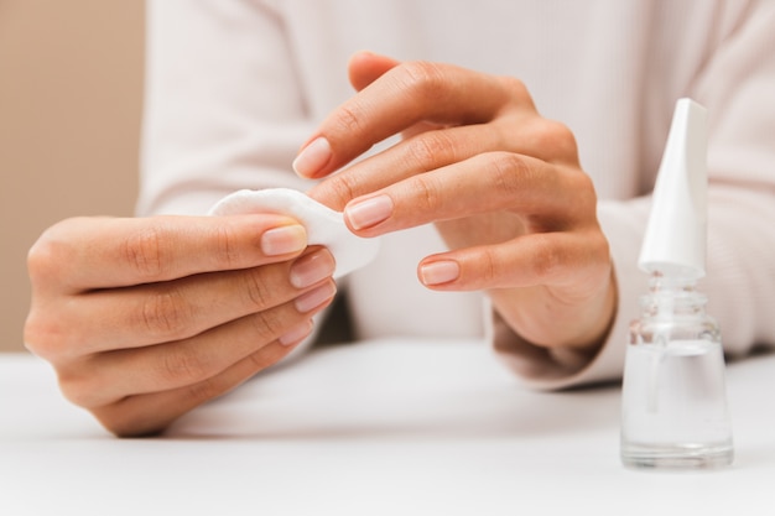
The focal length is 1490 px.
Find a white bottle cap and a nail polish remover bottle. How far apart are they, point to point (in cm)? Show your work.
White bottle cap: at (680, 199), depth ~ 39.1 cm
Nail polish remover bottle: at (676, 322), depth ~ 40.6 cm
Difference across the image ~ 3.3 cm
Depth difference = 40.6 - 39.1 = 1.5 cm
Total distance = sqrt(difference across the image**2 + depth difference**2) = sqrt(3.3**2 + 1.5**2) = 3.6 cm
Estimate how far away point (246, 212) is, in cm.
44.2
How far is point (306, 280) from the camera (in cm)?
44.8
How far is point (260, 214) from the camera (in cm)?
43.6
